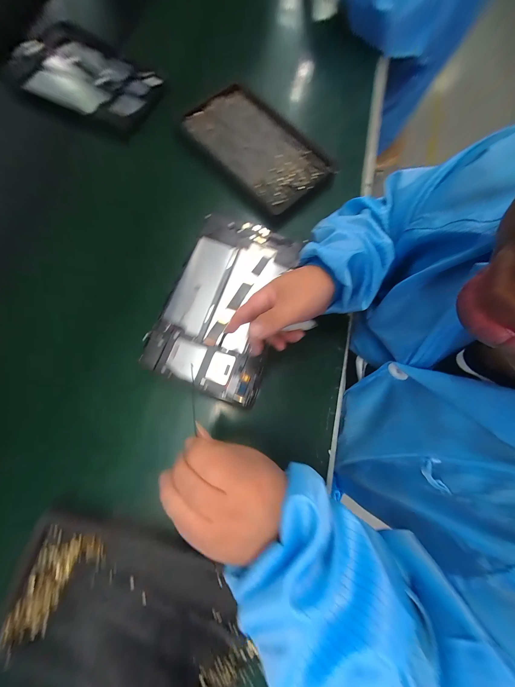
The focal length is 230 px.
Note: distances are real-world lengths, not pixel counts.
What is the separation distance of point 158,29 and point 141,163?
0.273 meters

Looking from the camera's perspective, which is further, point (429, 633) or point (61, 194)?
point (61, 194)

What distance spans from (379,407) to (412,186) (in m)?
0.242

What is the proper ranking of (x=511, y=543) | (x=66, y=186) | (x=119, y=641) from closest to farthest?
1. (x=511, y=543)
2. (x=119, y=641)
3. (x=66, y=186)

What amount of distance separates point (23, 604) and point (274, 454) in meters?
0.302

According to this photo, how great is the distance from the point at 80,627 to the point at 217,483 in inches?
10.14

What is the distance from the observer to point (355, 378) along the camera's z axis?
320 mm

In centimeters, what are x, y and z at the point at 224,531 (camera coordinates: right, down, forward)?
(-2.2, 12.3, 15.1)

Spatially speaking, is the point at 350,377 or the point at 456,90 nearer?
the point at 350,377

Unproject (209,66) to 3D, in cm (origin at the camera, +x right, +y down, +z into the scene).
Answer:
(-11.2, -64.2, 53.6)

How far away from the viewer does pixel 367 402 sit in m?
0.281

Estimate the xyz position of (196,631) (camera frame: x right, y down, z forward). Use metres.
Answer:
(-0.063, 0.297, 0.238)

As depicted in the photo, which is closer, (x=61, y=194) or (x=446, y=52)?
(x=61, y=194)

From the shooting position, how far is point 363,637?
13.1cm

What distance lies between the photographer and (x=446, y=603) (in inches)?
6.05

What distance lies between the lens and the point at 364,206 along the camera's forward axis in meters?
0.282

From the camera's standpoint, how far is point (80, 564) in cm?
24.3

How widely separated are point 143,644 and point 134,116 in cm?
71.3

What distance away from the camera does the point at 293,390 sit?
36.5 centimetres

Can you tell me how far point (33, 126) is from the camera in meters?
0.336

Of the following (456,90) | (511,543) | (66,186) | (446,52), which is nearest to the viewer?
(511,543)

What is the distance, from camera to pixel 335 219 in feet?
0.925

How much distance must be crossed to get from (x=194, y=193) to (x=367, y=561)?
1.560 feet
